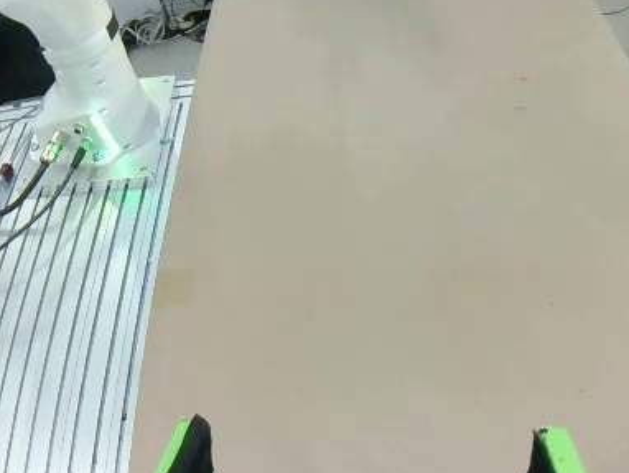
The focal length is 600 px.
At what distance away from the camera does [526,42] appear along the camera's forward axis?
2.454 feet

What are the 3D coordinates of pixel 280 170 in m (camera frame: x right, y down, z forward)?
(-0.037, -0.072, 0.647)

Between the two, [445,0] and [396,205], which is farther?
[445,0]

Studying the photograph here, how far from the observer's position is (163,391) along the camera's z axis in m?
0.506

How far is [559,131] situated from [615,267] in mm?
191

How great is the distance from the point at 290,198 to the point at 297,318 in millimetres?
143

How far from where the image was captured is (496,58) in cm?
72.8

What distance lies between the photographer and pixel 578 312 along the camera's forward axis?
0.505m

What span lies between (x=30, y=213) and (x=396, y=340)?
60.8 centimetres

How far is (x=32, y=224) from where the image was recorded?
0.821m

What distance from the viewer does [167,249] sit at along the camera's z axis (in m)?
0.598

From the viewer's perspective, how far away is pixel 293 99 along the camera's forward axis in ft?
2.348

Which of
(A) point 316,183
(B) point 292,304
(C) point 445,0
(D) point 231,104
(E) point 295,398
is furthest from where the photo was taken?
(C) point 445,0

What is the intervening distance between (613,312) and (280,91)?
18.26 inches

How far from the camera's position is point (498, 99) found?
0.680 m

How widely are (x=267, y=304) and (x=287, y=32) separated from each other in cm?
43.4

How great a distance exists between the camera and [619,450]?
1.392 feet

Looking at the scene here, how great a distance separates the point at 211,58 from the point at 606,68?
537mm

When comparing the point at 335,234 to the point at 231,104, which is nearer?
the point at 335,234

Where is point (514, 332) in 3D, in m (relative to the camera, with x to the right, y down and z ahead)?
(0.177, 0.085, 0.503)

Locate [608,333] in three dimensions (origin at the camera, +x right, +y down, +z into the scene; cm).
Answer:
(26.5, 8.8, 48.8)

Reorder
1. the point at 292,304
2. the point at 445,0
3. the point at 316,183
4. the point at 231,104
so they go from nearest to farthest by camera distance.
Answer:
the point at 292,304 < the point at 316,183 < the point at 231,104 < the point at 445,0

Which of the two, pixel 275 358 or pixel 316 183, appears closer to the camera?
pixel 275 358
